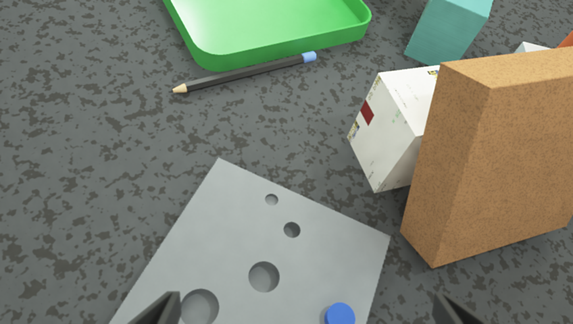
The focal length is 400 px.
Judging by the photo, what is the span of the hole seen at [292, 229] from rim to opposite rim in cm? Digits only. 1.2
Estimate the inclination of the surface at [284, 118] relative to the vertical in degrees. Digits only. 90
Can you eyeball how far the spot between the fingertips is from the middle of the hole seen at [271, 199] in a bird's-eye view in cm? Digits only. 10.8
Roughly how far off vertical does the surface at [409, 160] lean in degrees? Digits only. 0
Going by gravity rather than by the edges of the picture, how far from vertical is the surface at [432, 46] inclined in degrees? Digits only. 0
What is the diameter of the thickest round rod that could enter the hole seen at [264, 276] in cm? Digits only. 2.0
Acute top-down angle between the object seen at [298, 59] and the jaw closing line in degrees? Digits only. 28
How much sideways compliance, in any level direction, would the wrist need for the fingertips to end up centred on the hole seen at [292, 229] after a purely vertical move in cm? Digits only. 8.8
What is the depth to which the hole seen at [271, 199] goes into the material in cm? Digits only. 0.3
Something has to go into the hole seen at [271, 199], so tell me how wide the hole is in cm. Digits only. 1.0
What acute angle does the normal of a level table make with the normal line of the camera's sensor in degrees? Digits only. 35
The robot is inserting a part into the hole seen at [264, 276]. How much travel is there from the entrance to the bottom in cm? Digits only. 1.0
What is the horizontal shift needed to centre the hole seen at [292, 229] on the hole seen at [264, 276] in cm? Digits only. 3.8
